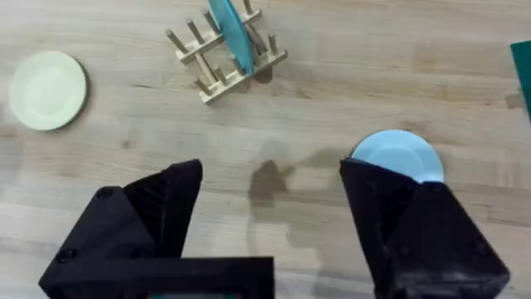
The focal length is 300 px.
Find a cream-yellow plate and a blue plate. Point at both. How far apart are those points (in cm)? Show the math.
Cream-yellow plate: pixel (48, 83), depth ≈ 43.5 cm
Blue plate: pixel (224, 12), depth ≈ 32.0 cm
Offset in the image plane ≈ 27.5 cm
Depth offset = 43.5 - 32.0 = 11.5 cm
Distance = √(offset in the image plane² + depth offset²) = √(27.5² + 11.5²) = 29.8 cm
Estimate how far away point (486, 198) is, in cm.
37.3
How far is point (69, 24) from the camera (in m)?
0.44
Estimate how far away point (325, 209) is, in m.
0.39
